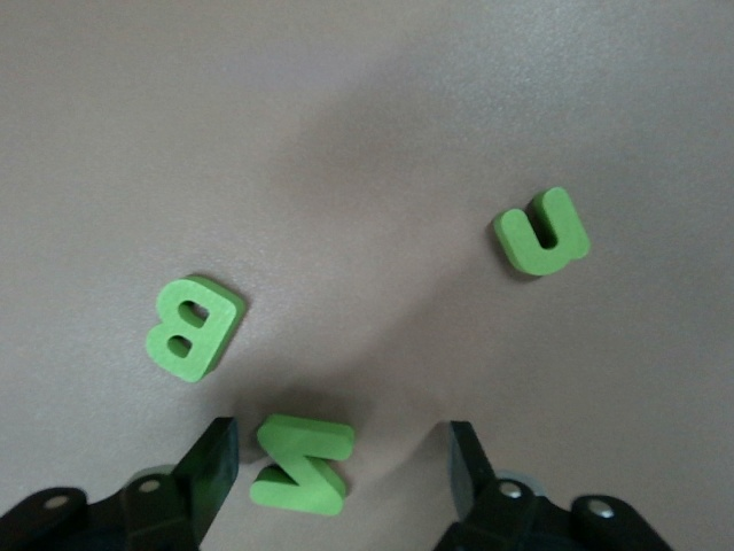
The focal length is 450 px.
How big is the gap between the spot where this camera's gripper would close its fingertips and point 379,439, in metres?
0.017

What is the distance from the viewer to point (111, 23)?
0.139m

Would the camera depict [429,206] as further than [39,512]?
Yes

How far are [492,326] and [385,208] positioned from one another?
54 mm

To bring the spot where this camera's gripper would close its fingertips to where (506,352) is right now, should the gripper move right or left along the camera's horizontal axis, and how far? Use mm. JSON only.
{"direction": "right", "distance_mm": 57}

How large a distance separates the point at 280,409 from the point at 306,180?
0.078 metres

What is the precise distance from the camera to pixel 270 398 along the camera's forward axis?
0.504 feet

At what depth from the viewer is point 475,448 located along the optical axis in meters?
0.133

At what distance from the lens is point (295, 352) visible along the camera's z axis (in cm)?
15.2

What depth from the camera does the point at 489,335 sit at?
0.151m

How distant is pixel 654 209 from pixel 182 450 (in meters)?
0.181

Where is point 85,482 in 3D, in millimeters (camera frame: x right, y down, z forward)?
(-102, 72, 157)

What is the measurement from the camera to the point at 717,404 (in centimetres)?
15.4

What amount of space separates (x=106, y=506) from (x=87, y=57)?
0.133 meters

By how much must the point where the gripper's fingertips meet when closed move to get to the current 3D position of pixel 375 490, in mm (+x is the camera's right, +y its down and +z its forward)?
(12, 13, -7)

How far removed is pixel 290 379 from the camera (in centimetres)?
15.3

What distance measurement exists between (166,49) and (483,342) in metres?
0.140

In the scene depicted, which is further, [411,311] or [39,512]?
[411,311]

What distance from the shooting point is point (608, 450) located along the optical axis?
15.6cm

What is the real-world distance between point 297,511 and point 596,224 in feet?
0.472

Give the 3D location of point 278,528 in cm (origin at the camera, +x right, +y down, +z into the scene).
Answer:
(-3.3, 8.9, 15.9)

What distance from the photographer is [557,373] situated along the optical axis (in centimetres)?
15.3

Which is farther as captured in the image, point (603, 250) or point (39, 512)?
point (603, 250)

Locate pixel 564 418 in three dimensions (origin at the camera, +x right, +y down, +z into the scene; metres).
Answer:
(0.068, 0.048, 0.154)

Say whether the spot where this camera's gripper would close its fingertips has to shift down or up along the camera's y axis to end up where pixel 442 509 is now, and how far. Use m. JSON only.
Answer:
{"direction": "down", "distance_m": 0.020}
